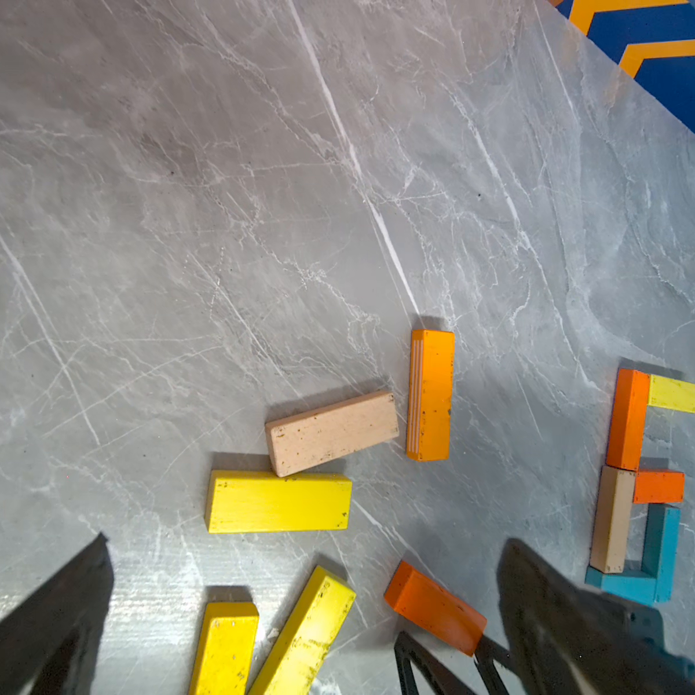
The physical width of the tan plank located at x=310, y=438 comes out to 1.3 inches.
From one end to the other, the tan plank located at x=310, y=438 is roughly 3.5 inches.
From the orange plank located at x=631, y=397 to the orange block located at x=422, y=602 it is 10.9 inches.
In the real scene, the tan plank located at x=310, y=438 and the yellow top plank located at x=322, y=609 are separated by 4.0 inches, point to point.
